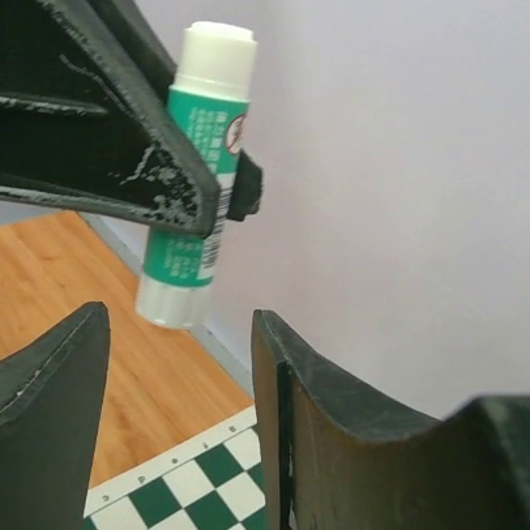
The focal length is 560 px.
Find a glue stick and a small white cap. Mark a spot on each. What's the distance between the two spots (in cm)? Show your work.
Glue stick: at (208, 99), depth ≈ 12.8 cm
Small white cap: at (172, 306), depth ≈ 14.3 cm
Gap across the image ≈ 4.9 cm
Depth gap = 14.3 − 12.8 = 1.5 cm
Total distance = √(gap across the image² + depth gap²) = √(4.9² + 1.5²) = 5.1 cm
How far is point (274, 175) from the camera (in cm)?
55.7
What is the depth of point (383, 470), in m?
0.048
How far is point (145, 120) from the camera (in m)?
0.129
